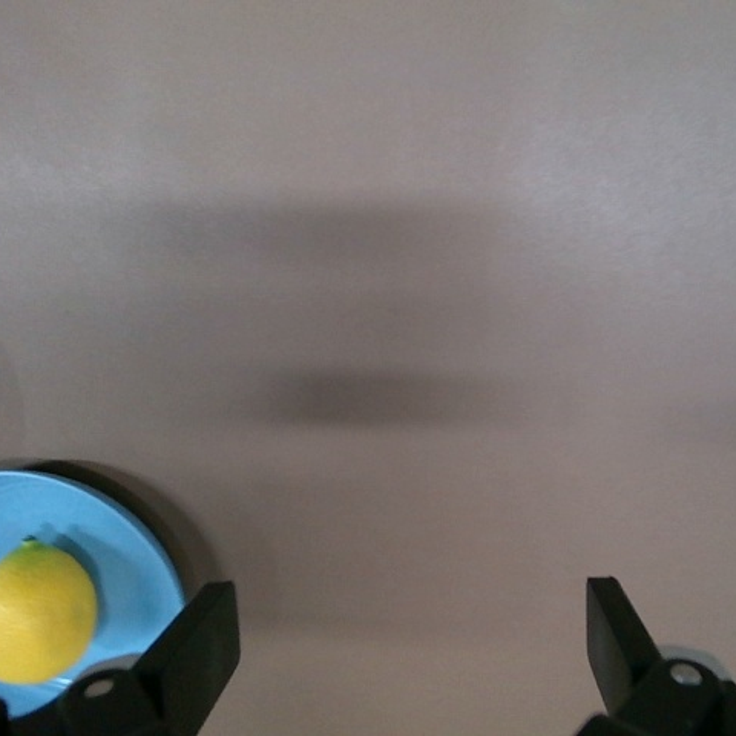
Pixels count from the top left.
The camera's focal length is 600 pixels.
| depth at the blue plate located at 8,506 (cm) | 39.2 |
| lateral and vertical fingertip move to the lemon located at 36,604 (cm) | 23.7 to the left, then 10.2 down |
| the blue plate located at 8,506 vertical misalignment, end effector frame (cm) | 5.7 down |
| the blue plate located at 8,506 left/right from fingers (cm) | 28.3 to the left |
